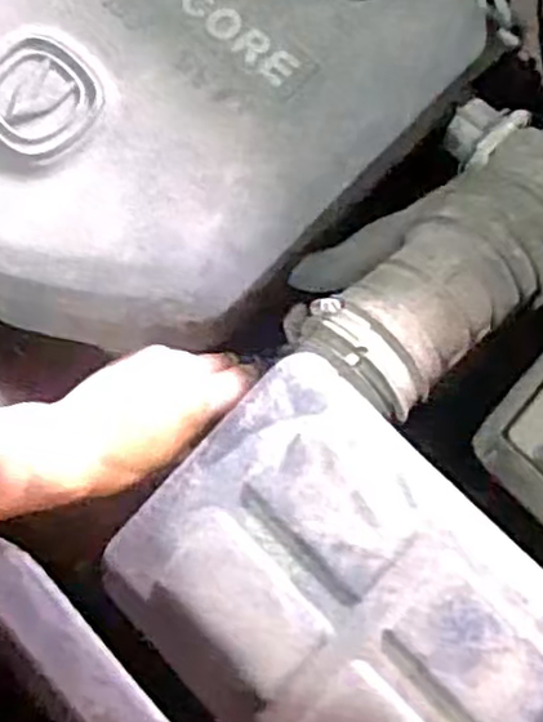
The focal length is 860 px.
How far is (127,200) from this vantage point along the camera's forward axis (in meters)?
0.50

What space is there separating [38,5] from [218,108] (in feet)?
0.47

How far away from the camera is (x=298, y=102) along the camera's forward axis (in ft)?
1.64

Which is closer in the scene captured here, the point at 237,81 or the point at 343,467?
the point at 343,467

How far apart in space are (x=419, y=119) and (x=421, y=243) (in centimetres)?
7.6

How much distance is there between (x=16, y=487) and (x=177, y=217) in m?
0.18

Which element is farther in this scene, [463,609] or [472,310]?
[472,310]

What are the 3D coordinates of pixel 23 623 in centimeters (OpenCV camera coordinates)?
(-10.4, 10.8, 37.1)

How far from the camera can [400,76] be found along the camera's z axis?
49.9 centimetres

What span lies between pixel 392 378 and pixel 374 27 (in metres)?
0.21

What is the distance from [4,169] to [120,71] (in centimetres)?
9.3

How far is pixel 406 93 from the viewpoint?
0.50 metres

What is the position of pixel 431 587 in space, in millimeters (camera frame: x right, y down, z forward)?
(77, 107, 439)

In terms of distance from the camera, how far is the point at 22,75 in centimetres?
50.9

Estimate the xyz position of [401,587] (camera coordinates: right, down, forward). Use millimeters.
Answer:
(63, 108, 440)

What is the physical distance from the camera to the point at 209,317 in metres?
0.50

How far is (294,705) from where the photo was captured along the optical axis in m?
0.44

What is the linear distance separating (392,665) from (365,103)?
0.30m

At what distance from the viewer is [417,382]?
48.2 cm

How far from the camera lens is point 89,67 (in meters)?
0.51
